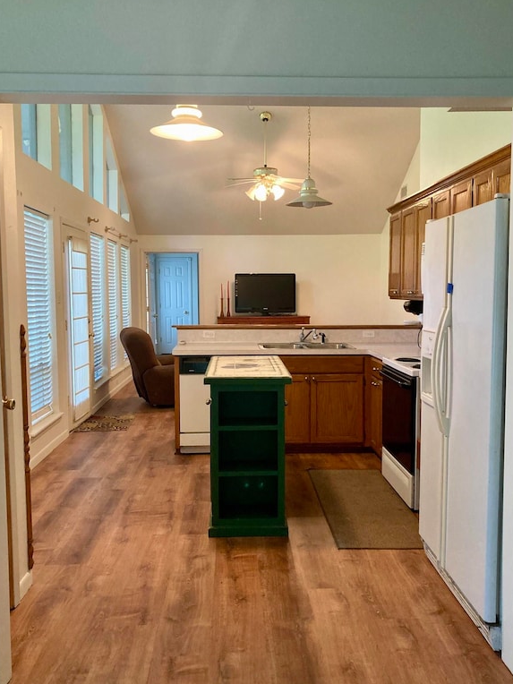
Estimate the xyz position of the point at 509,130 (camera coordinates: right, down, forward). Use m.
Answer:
(1.67, -1.40, 3.82)

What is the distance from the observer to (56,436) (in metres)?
5.43

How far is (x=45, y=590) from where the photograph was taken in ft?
9.30

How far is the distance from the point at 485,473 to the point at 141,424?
447 cm

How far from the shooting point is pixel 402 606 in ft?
8.72

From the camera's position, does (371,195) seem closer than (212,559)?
No

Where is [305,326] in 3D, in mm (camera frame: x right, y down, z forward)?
(476, -152, 5637)

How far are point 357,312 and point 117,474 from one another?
658 centimetres

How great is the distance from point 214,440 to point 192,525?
59 cm

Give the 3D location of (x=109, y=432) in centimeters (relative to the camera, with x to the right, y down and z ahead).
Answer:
(-147, 91, 589)

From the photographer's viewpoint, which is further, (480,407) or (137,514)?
(137,514)

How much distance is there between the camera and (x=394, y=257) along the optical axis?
5453mm

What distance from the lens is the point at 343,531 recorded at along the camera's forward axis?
3478 millimetres

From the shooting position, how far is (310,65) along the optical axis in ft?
6.67

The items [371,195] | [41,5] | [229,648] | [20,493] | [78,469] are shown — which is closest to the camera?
[41,5]

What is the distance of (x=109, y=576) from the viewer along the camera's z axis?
9.73ft

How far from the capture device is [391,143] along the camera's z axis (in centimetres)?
812

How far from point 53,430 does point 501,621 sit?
4.16 m

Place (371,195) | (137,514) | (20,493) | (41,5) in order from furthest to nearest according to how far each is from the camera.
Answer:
(371,195) → (137,514) → (20,493) → (41,5)

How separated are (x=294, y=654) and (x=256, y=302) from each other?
800cm

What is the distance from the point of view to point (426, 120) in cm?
539

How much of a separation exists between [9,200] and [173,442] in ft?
10.6
